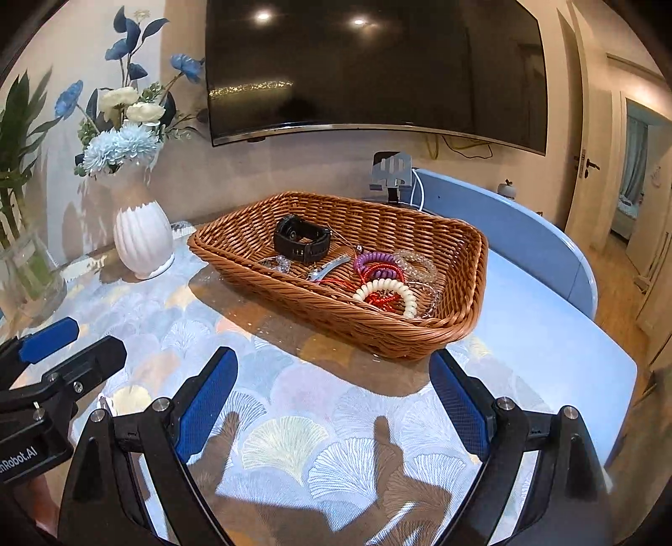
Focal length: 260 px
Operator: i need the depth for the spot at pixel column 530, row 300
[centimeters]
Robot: about 24.6 cm
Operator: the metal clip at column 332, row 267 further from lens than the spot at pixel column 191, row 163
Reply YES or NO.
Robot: NO
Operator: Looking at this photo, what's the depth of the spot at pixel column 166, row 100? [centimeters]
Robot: about 23.9 cm
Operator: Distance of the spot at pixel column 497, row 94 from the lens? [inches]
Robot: about 15.9 in
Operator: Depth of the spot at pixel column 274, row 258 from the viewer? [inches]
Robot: about 11.5 in
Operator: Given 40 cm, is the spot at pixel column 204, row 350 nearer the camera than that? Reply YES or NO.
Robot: YES
